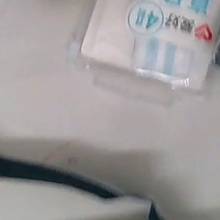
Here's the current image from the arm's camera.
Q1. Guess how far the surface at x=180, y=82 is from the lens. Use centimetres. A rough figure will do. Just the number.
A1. 23

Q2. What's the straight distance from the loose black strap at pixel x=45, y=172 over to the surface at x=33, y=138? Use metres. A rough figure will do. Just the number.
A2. 0.02

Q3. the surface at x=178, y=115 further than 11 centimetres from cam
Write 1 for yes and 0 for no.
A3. 1

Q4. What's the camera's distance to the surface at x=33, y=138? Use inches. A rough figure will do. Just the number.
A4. 9

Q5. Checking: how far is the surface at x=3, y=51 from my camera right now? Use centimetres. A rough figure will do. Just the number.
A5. 23

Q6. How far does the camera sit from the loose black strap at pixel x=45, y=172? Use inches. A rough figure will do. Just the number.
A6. 9

